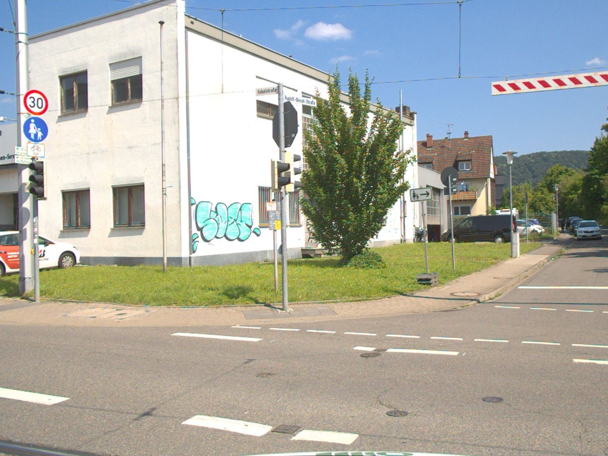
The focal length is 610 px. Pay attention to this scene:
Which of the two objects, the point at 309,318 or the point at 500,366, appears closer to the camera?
the point at 500,366

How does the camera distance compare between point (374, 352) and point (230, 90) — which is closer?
point (374, 352)

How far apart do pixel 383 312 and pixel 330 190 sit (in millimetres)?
7596

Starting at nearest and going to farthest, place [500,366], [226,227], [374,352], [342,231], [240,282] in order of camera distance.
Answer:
[500,366]
[374,352]
[240,282]
[342,231]
[226,227]

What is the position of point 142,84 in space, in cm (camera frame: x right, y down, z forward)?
(-559, -473, 2156)

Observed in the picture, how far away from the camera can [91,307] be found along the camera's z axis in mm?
13500

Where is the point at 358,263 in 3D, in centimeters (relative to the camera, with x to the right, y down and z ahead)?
(170, 105, 1889)

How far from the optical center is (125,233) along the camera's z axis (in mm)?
22244

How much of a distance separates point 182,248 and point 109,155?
187 inches

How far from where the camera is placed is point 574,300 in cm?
1331

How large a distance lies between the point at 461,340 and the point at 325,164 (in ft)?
36.4

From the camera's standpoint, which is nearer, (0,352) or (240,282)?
(0,352)

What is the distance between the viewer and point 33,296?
1532 centimetres

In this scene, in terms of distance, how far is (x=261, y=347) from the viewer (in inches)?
349

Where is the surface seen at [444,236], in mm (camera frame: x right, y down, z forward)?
(9756, 540, 42246)

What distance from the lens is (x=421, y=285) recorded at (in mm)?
14894

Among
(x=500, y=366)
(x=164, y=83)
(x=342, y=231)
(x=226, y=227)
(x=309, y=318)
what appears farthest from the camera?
(x=226, y=227)

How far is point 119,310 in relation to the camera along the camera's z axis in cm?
1308

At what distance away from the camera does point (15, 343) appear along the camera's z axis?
9529 mm

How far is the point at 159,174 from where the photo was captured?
2127cm

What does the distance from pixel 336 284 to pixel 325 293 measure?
1084mm

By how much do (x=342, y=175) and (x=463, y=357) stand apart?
1138 cm

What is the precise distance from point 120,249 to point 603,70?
55.5 ft
